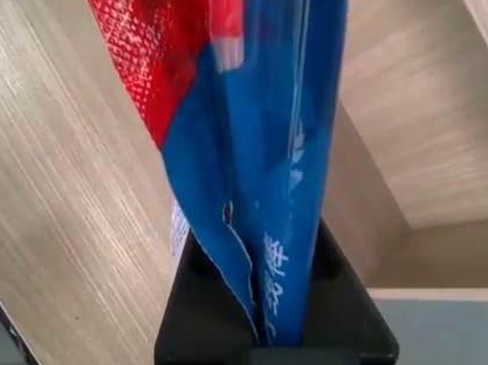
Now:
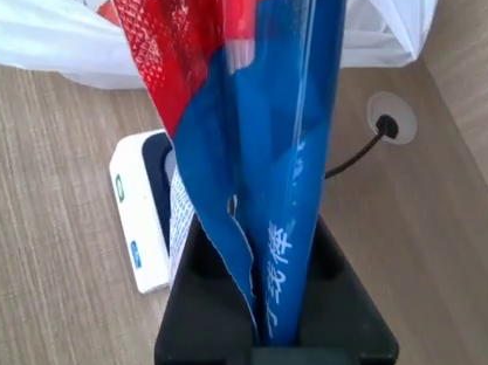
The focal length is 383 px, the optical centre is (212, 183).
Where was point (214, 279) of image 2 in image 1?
on the gripper
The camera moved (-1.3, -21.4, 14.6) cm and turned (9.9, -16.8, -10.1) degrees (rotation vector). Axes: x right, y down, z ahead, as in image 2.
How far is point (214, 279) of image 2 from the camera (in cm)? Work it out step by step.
In image 1: it moves with the camera, so can't triangulate
Depth ≈ 8.9 cm
